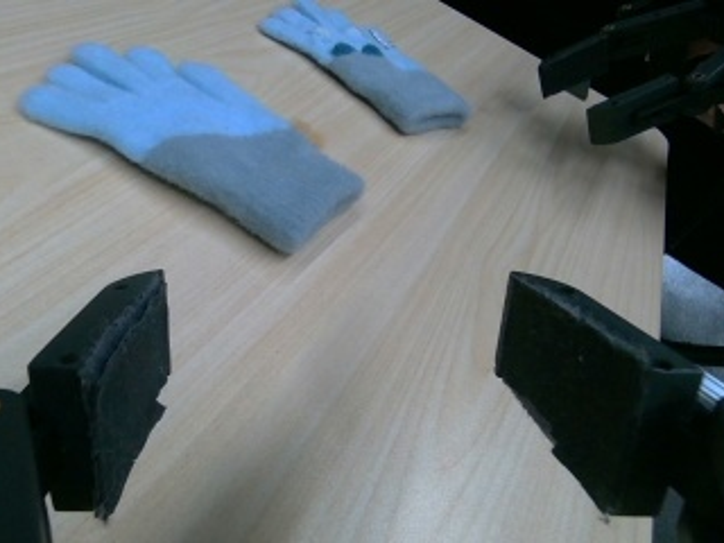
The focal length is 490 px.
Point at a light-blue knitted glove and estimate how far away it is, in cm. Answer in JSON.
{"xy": [166, 111], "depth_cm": 19.8}
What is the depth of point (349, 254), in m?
0.192
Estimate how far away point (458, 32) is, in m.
0.388
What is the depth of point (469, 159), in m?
0.268
